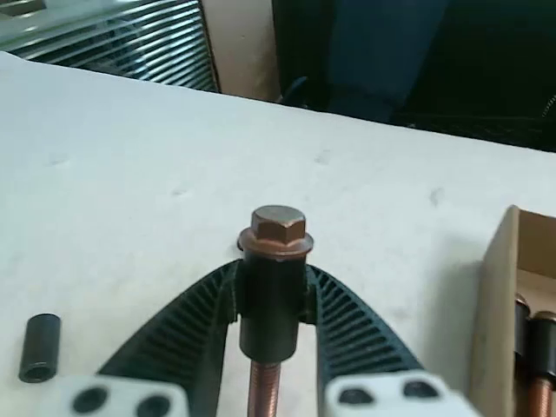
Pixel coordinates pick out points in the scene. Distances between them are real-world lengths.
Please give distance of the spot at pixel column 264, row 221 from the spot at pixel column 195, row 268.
0.181 m
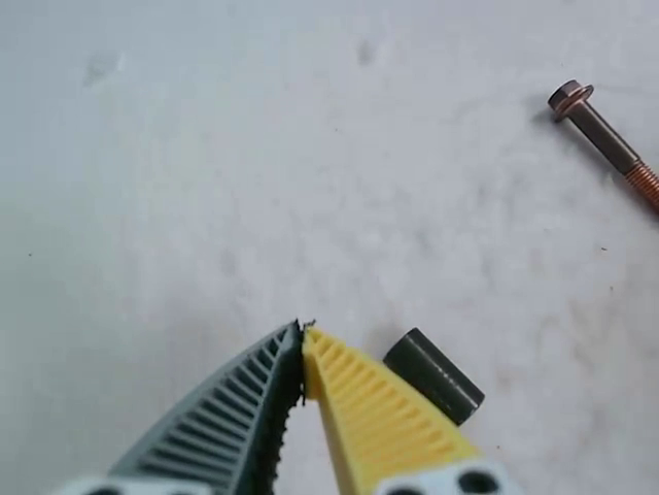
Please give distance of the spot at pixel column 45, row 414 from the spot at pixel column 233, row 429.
0.127 m
